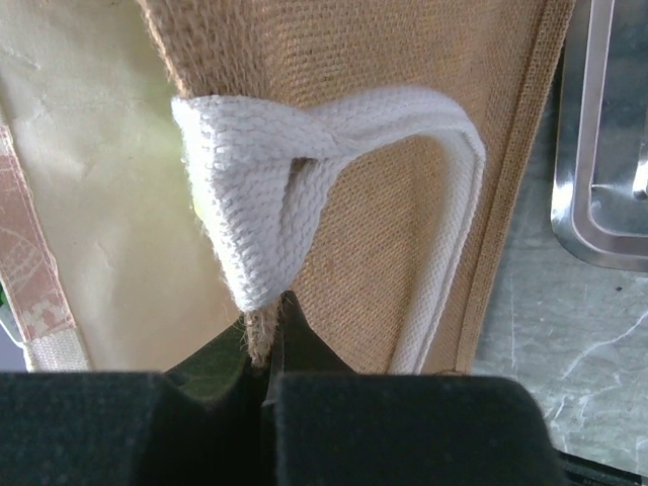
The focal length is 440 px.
estimated depth of pixel 552,233 (cm) = 30
more distant of pixel 584,107 / pixel 387,301 = pixel 584,107
pixel 224,68 depth value (cm) = 8
depth at pixel 322,180 (cm) = 10
